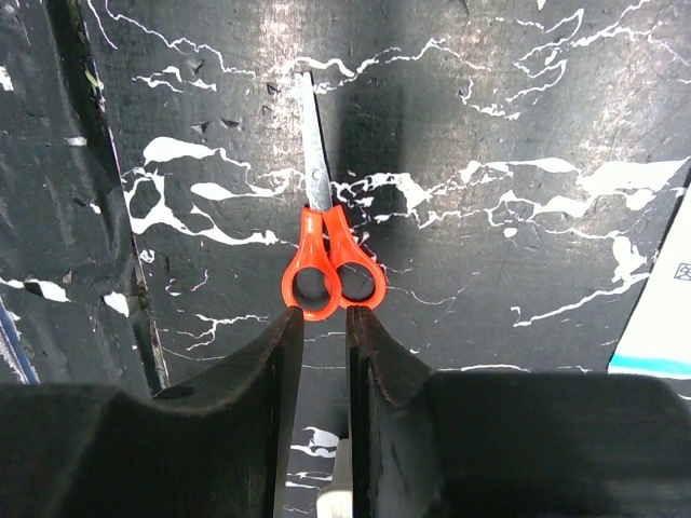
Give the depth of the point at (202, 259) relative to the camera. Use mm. 172 mm
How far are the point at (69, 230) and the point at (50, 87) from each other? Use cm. 5.6 cm
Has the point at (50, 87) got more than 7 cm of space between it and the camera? Yep
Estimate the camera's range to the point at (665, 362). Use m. 0.176 m
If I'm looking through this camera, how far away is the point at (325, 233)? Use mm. 162 mm
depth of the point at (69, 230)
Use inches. 6.8 in
